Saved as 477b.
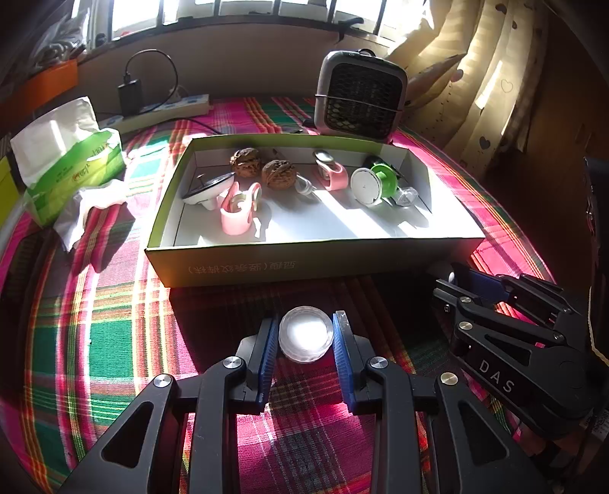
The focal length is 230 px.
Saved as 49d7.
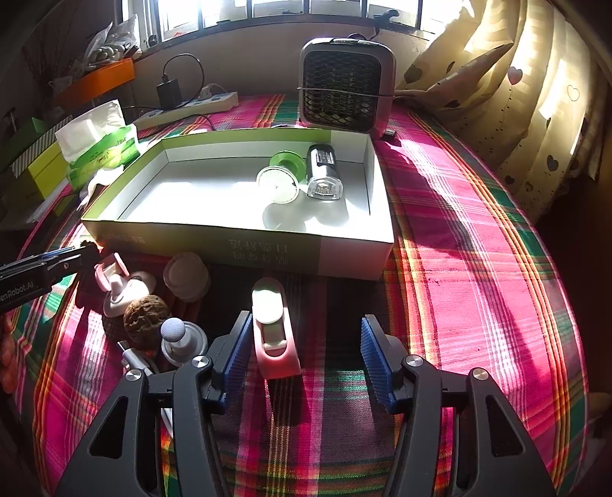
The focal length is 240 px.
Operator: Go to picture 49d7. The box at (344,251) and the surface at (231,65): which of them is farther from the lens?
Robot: the surface at (231,65)
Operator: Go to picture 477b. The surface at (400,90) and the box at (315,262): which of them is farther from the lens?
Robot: the surface at (400,90)
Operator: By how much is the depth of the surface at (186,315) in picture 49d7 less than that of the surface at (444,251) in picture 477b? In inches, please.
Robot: 1.0 in
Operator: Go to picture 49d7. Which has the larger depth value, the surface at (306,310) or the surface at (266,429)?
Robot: the surface at (306,310)
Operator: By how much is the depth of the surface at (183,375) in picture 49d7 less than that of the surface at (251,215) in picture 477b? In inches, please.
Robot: 3.8 in
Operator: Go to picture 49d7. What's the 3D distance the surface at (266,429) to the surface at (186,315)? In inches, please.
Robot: approximately 3.1 in
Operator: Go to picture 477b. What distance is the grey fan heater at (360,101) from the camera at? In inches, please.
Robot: approximately 9.6 in
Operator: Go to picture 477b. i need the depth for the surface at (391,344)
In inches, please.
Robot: approximately 5.0 in
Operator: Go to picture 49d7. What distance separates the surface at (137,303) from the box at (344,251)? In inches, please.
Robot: approximately 4.5 in
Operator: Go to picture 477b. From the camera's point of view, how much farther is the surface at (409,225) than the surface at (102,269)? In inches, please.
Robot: approximately 2.8 in
